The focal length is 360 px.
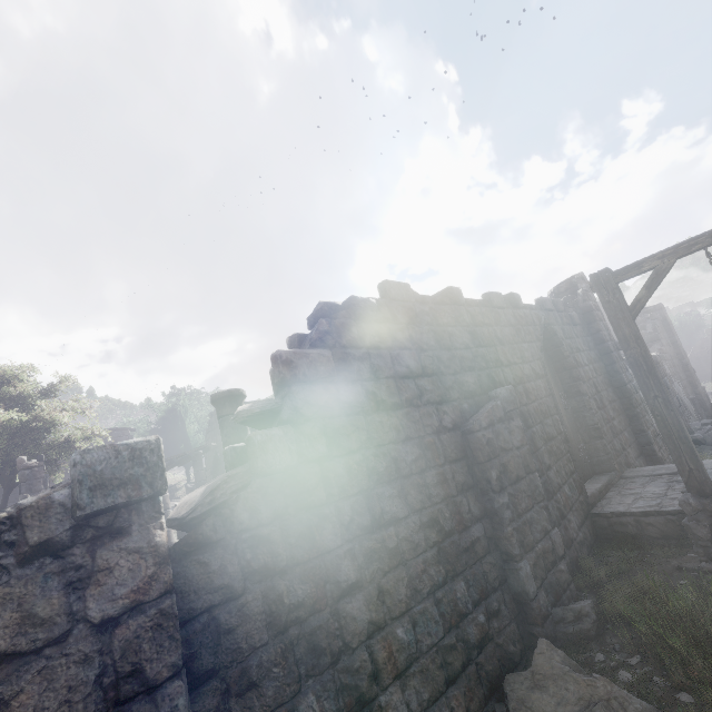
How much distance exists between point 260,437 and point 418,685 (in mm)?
2876

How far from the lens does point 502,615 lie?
4523 mm

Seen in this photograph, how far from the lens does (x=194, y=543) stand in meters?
2.69

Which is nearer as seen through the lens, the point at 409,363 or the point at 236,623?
the point at 236,623

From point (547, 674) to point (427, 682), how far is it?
1389 mm

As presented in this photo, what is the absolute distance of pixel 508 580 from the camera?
480 cm

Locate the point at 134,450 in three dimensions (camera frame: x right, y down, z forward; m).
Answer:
(-1.46, 0.62, 2.35)

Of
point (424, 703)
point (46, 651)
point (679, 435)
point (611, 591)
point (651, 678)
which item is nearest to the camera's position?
point (46, 651)

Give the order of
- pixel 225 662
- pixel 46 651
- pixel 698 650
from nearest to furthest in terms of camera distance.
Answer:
pixel 46 651, pixel 225 662, pixel 698 650

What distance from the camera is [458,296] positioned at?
6.46 metres

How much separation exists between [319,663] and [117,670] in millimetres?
1638

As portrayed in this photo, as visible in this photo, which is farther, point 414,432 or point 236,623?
point 414,432

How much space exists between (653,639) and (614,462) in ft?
20.1

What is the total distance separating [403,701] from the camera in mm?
3301

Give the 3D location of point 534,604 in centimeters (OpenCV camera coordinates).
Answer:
(234, 326, 466)

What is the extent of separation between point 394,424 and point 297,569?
196 cm

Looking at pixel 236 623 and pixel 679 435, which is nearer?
pixel 236 623

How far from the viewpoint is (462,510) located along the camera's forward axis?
15.5ft

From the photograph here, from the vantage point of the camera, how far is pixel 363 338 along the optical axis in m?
4.68

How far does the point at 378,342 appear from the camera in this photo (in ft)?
15.8

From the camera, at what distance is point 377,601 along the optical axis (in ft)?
11.5

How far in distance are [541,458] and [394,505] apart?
3.98 meters

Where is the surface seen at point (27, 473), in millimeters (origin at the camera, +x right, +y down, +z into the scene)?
(-11132, 3974, 12055)
